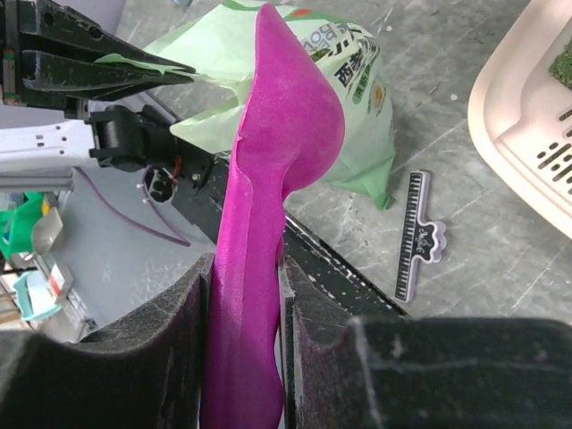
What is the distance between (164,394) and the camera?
0.065 m

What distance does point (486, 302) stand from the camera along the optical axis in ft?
1.349

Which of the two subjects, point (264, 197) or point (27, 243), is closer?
point (264, 197)

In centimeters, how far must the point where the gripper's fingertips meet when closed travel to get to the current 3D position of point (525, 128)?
26.1

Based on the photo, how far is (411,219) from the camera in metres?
0.439

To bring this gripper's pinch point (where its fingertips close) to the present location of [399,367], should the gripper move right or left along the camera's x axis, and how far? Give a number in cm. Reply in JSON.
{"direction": "right", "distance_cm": 2.3}

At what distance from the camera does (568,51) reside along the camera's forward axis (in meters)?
0.358

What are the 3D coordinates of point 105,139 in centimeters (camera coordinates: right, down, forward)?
(-25.4, -10.4, 52.7)

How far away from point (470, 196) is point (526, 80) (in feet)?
0.473

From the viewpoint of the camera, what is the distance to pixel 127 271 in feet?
2.481

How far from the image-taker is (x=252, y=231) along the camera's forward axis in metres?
0.131

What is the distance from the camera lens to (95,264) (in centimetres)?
82.1

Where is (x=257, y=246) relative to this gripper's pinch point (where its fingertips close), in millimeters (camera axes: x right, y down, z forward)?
(4, -7, -20)

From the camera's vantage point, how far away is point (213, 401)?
0.341ft

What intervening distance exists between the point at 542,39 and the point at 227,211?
0.917ft

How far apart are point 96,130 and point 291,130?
0.464 m

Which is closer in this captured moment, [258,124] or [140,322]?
[140,322]

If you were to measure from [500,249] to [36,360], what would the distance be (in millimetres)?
438

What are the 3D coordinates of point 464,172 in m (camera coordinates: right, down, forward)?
(0.186, -0.045, 0.415)

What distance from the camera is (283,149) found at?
0.497 feet

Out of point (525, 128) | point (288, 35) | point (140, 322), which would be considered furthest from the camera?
point (525, 128)

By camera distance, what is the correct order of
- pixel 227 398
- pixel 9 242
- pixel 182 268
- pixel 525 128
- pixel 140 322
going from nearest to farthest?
1. pixel 140 322
2. pixel 227 398
3. pixel 525 128
4. pixel 182 268
5. pixel 9 242

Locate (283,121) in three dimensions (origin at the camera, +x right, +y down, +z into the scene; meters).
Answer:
(-0.001, -0.036, 0.152)

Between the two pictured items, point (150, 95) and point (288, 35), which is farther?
point (150, 95)

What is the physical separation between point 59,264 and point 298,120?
927mm

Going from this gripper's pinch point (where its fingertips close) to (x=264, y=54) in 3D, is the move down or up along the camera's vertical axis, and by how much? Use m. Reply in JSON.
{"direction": "up", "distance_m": 0.085}
